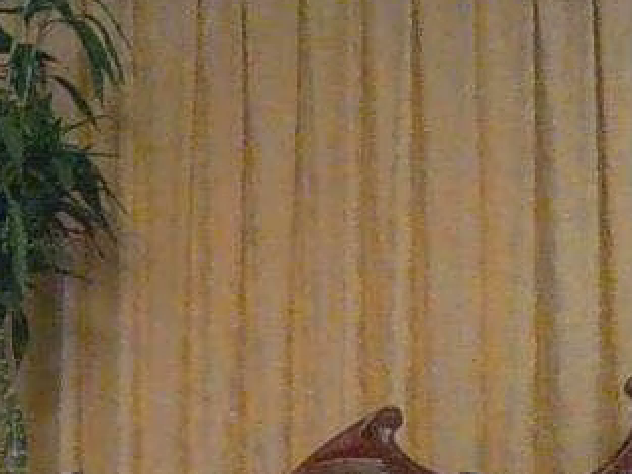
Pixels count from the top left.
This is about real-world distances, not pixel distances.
Question: Straight-line distance, point (362, 75) to point (505, 464)?
Answer: 1.21 m

Question: how far away is point (219, 206) from the camera in this shot
Answer: 2.47 m

Question: what depth is point (231, 329) at
Answer: 2.43 m

Question: Need depth of point (73, 450) from the camera.
Answer: 2.40 m

Question: How far back from the lens is point (362, 75)?
Answer: 2.46 m

Question: How far away from the viewer does point (358, 287) sit?
Answer: 2.37 m

Question: How far are point (231, 329) and point (247, 309) from each other?
Answer: 0.08 m

Question: How far is point (358, 287) away from point (73, 450)?
Answer: 1.03 m

